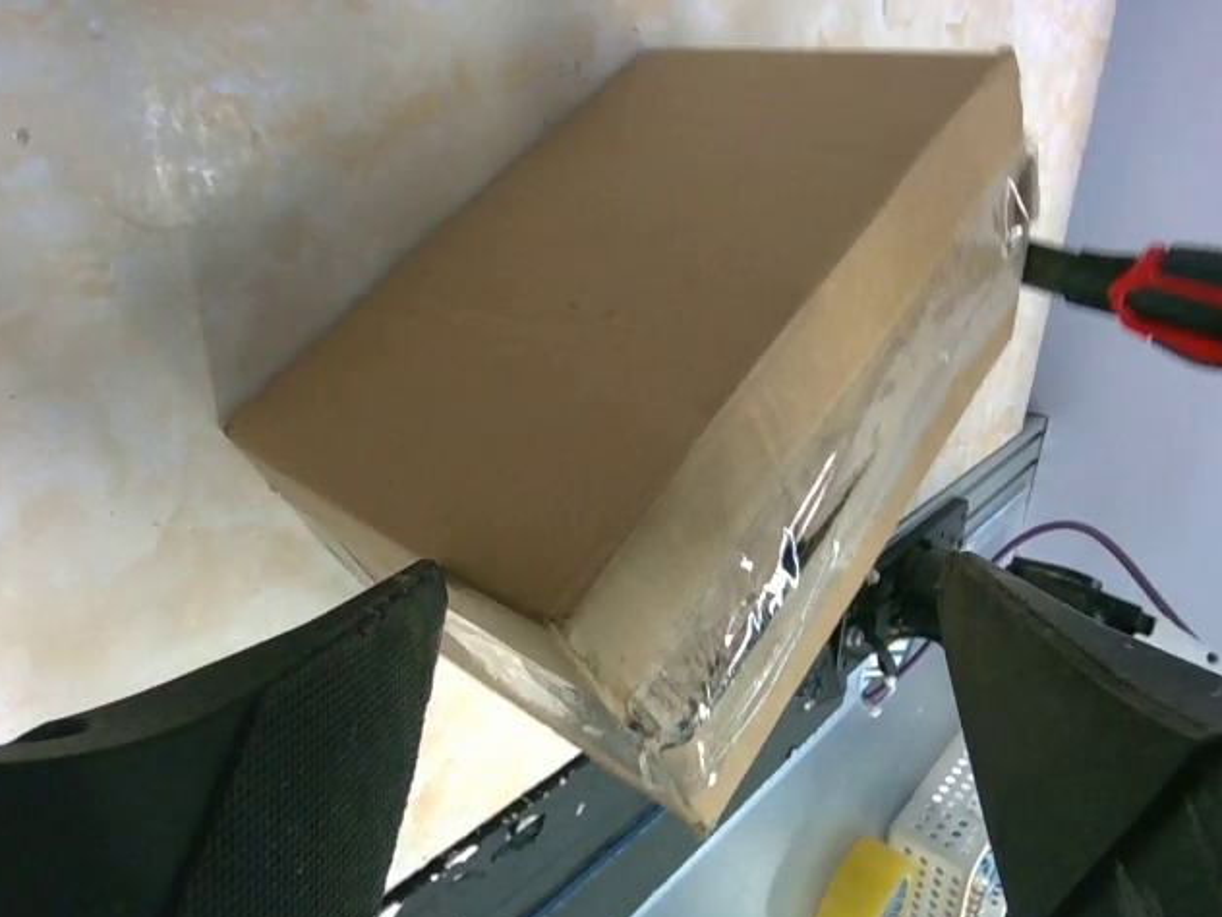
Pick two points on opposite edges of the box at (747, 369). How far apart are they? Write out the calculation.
Real size ≈ 14.1 cm
Endpoints: (481, 192), (917, 483)
Apparent size = √((917 - 481)² + (483 - 192)²) = 524 px
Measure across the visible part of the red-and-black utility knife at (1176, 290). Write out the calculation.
Real size ≈ 2.6 cm
Endpoints: (1166, 347), (1185, 248)
Apparent size = √((1185 - 1166)² + (347 - 248)²) = 101 px
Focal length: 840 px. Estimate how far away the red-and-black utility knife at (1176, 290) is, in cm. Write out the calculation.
Depth = focal length · real size / apparent size = 840 · 2.6 / 101 = 21.6 cm
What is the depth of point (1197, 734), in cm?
7.4
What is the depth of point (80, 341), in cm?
16.9
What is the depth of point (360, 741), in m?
0.108
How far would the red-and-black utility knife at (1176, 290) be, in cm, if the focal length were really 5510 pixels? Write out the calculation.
Depth = focal length · real size / apparent size = 5510 · 2.6 / 101 = 141.8 cm
